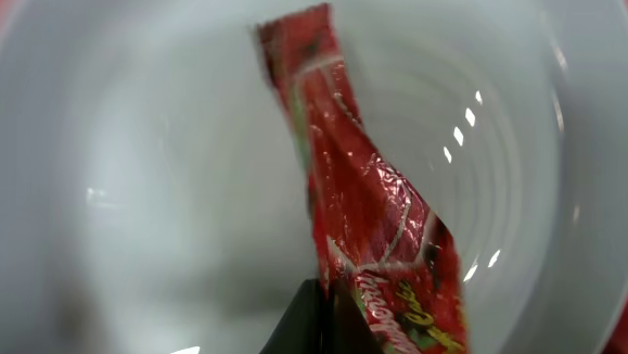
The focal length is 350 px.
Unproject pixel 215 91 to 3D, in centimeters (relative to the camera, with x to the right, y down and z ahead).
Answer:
(-2.4, -2.1, 8.7)

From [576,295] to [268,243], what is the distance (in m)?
0.106

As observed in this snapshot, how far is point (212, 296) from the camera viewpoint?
0.319 ft

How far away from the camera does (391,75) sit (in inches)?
3.87

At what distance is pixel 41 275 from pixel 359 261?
0.079 meters

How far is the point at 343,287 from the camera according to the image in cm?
8.5

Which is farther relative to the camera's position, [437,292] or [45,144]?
[437,292]

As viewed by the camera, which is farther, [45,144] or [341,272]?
[341,272]

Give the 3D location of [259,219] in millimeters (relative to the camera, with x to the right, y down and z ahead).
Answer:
(-15, 12, 97)

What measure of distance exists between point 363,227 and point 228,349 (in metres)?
0.052

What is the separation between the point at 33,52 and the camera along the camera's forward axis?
6.8 centimetres

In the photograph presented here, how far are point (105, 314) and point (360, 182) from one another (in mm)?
74

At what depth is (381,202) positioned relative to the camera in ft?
0.325

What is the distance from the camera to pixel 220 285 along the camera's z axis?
3.83 inches

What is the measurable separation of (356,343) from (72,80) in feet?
0.253

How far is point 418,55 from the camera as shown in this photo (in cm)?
9.9

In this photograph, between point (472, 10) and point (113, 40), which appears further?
point (472, 10)

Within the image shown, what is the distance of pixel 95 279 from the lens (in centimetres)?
8.8

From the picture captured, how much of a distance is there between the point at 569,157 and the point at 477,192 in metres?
0.034

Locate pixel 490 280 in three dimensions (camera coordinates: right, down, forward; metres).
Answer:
(0.062, 0.036, 0.121)

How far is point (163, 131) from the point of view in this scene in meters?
0.085
